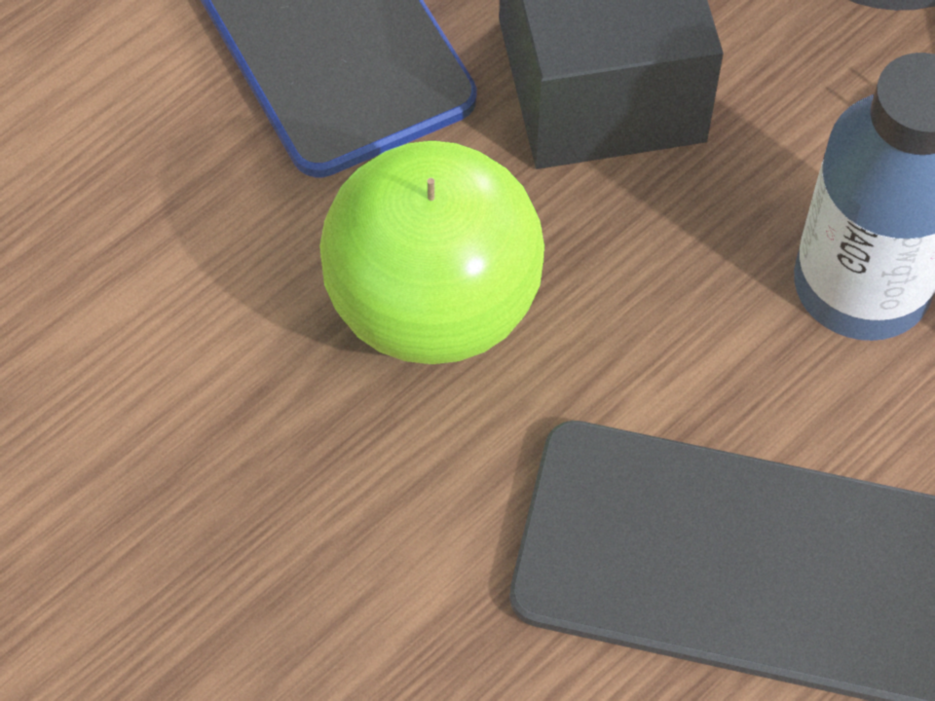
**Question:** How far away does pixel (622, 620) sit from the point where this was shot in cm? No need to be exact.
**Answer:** 71cm

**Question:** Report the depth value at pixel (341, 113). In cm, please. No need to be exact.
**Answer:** 80cm

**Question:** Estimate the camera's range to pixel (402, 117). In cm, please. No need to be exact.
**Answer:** 80cm

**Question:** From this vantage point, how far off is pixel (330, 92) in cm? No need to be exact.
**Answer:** 81cm

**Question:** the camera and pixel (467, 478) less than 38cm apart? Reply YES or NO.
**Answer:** NO

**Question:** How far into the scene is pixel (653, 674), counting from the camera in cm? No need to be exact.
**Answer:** 71cm

